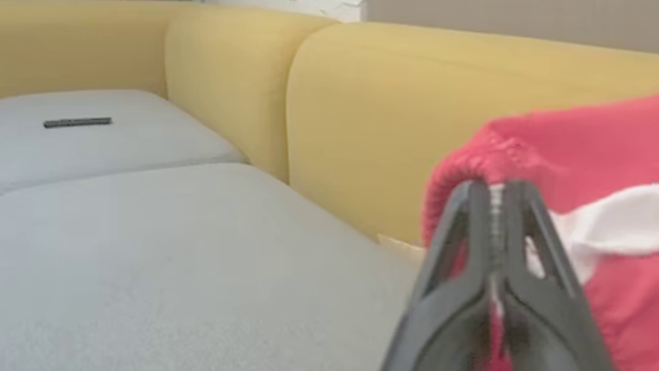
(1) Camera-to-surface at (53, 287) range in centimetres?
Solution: 90.0
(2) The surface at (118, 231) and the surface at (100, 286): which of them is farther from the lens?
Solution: surface at (118, 231)
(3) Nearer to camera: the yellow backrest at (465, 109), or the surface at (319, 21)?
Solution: yellow backrest at (465, 109)
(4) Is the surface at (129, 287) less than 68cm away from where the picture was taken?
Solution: No
